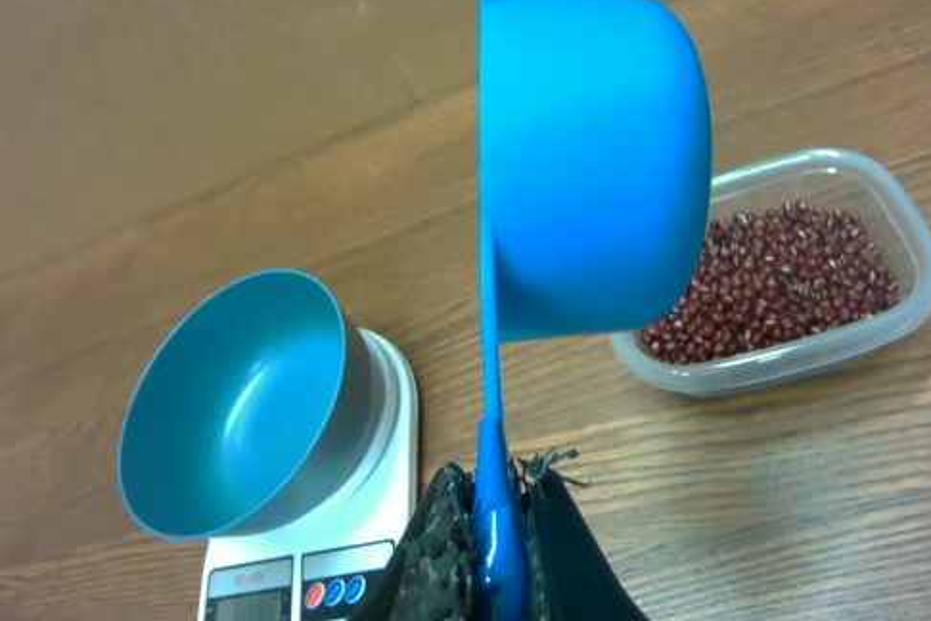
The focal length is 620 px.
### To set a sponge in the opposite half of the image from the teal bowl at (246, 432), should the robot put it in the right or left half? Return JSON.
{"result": "right"}

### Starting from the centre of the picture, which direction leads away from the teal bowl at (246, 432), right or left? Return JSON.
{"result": "right"}

